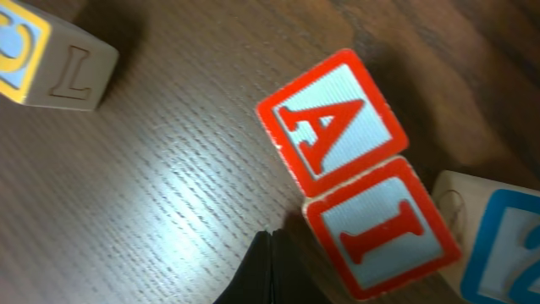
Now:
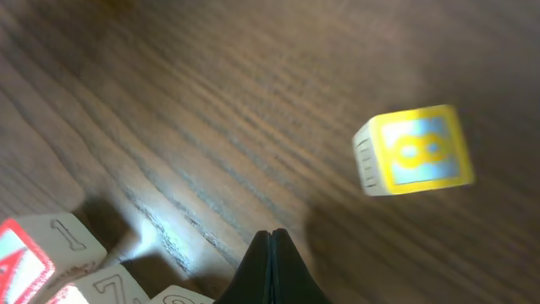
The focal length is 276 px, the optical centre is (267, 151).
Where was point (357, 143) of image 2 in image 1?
out of view
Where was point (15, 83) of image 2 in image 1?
out of view
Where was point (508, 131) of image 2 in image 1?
out of view
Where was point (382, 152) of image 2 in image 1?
out of view
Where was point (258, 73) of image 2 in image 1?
out of view
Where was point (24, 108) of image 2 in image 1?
out of view
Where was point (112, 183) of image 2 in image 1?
[398, 18]
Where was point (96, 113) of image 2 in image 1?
out of view
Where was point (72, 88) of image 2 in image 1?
out of view
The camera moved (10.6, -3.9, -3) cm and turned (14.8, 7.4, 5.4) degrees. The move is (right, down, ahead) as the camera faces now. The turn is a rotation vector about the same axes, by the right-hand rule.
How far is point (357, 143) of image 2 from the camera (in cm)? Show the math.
Match in image 1: out of view, so can't triangulate
Depth ~ 12.4 cm
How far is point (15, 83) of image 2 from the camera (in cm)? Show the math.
Match in image 1: out of view, so can't triangulate
Depth ~ 15.2 cm
